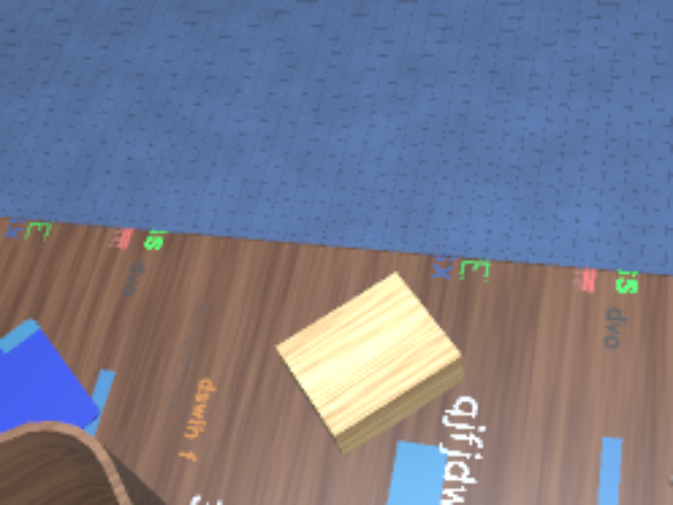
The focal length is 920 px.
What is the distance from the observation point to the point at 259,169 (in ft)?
3.923

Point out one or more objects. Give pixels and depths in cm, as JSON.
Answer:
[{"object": "block", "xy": [373, 362], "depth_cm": 29.8}]

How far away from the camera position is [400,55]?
1.259 m

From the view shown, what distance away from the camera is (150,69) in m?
1.322

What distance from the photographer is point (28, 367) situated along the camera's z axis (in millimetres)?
338

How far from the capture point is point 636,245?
1054mm

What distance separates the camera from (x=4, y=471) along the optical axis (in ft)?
0.825
